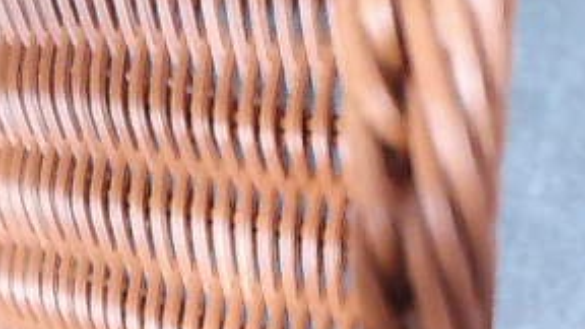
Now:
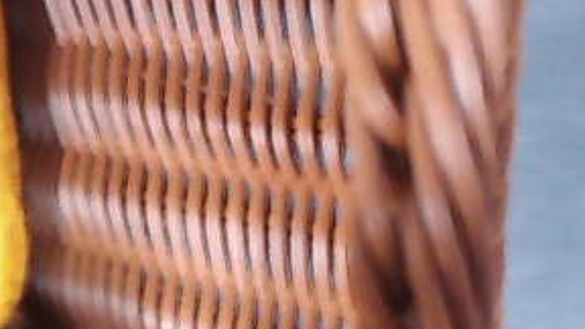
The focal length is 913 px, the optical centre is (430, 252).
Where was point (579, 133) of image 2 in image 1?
out of view
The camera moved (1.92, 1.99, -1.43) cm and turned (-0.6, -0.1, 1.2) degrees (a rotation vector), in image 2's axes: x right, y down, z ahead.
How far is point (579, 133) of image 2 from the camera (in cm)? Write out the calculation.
In image 1: out of view, so can't triangulate
Estimated depth ≈ 27.2 cm
